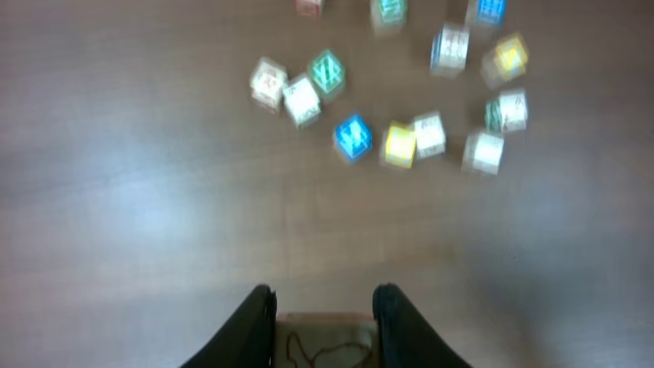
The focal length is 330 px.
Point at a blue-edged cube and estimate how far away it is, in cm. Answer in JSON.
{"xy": [353, 134], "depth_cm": 34.5}
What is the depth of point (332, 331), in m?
0.07
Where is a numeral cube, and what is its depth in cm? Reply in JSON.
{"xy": [302, 100], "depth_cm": 34.2}
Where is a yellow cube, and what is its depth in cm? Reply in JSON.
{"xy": [401, 137], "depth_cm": 34.7}
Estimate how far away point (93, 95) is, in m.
0.36
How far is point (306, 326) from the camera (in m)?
0.08
